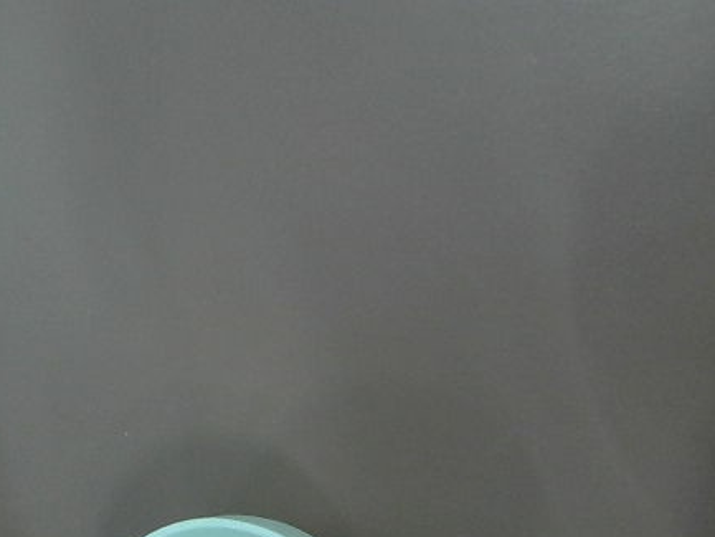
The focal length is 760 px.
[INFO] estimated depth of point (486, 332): 32.0 cm
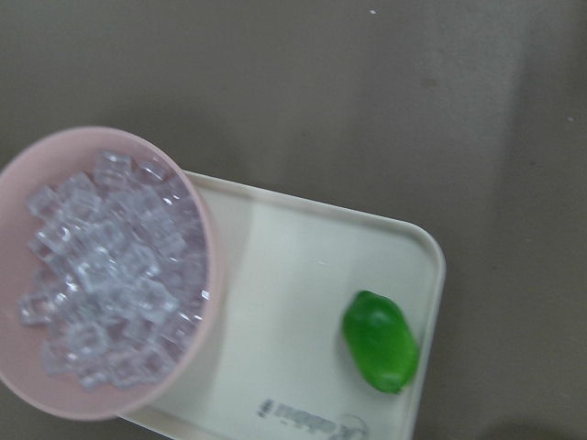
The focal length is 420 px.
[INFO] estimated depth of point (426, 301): 33.1 cm
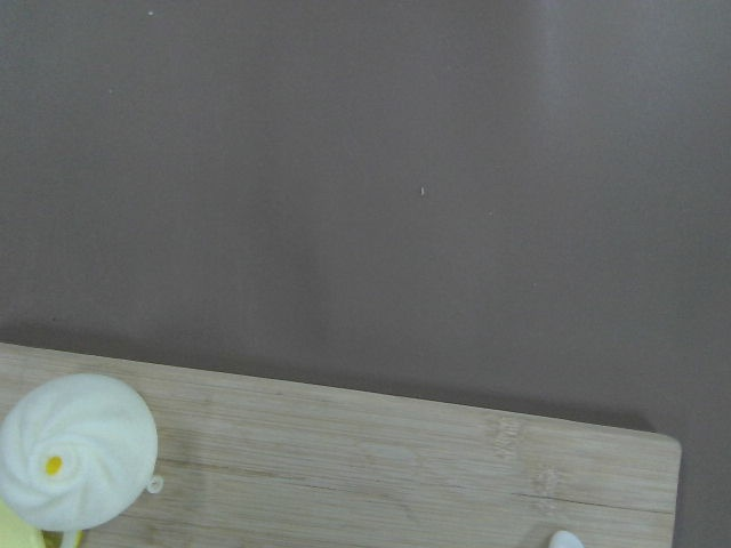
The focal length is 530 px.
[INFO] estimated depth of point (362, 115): 26.6 cm
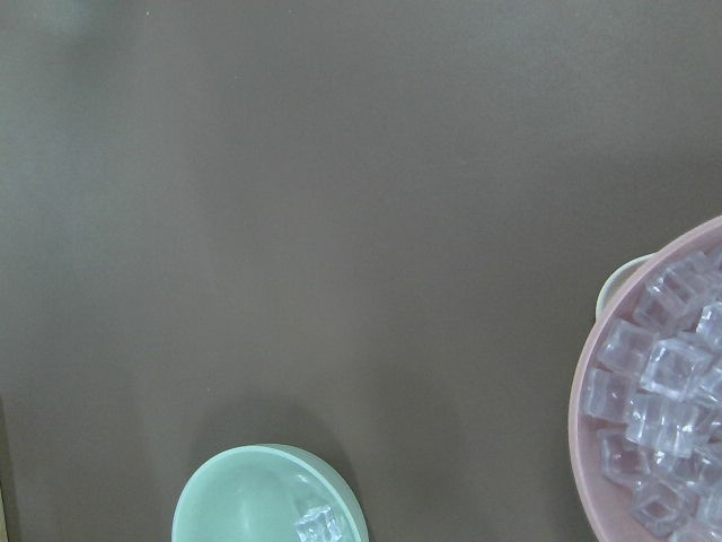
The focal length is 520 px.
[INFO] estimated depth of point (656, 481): 25.2 cm
